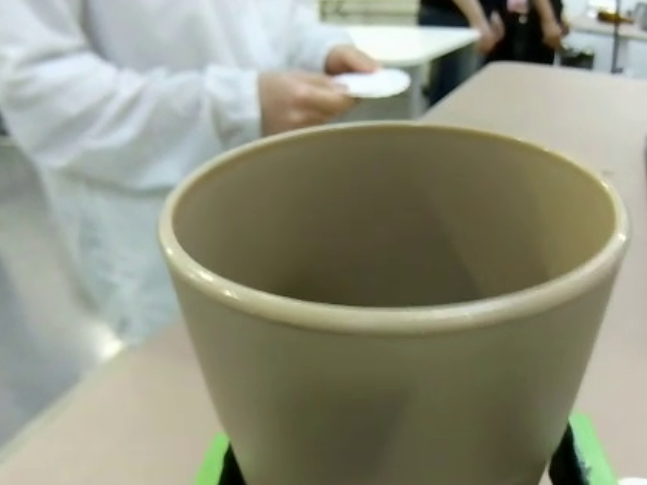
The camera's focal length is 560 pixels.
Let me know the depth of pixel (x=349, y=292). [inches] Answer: 5.3in.
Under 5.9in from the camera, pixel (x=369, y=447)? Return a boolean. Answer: True
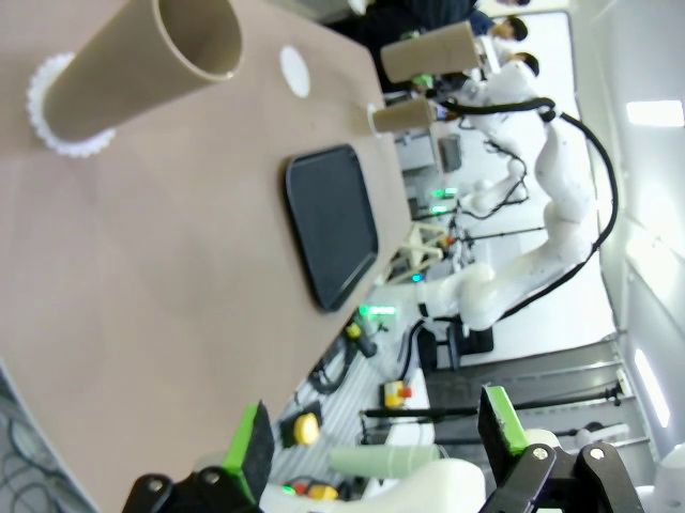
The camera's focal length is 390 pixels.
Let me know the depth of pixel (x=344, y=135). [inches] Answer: 32.1in.
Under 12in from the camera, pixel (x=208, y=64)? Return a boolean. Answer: True
